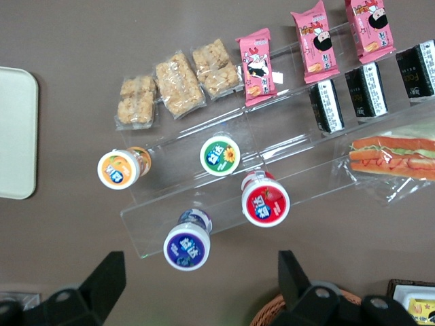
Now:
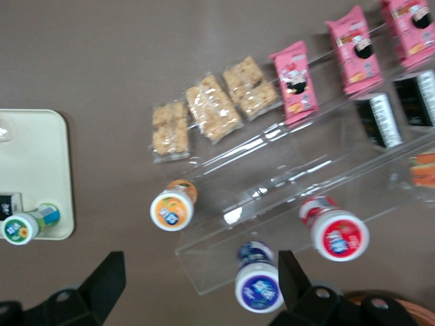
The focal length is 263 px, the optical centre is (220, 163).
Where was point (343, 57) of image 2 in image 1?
[303, 47]
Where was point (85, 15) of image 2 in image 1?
out of view
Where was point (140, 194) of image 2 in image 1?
hidden
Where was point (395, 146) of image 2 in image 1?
[337, 131]
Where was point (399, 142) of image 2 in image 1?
[340, 127]
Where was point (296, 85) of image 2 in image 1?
[256, 69]
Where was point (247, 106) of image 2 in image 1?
[209, 84]
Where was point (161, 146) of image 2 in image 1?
[125, 115]
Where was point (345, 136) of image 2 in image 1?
[304, 126]
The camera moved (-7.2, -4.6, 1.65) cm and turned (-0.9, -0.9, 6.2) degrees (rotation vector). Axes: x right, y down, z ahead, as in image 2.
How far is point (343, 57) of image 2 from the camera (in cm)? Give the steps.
Match in image 1: (303, 47)
Lens distortion: small
Without the rotation = (303, 47) rotated by (0.9, 0.9, -6.2) degrees = (295, 33)
Shift in x = 295 - 343 = -48 px
Pixels from centre = 295 - 220 = 75 px
Depth = (focal length · move right - pixels from centre · move ahead) / shift = (263 · (-7.2) - 75 · 1.65) / (-48) = (-1893.6 - 123.75) / (-48) = -2017.35 / (-48) = 42.0 cm
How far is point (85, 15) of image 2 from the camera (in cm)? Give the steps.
Match in image 1: out of view, so can't triangulate
Depth by eye ≈ 48.0 cm
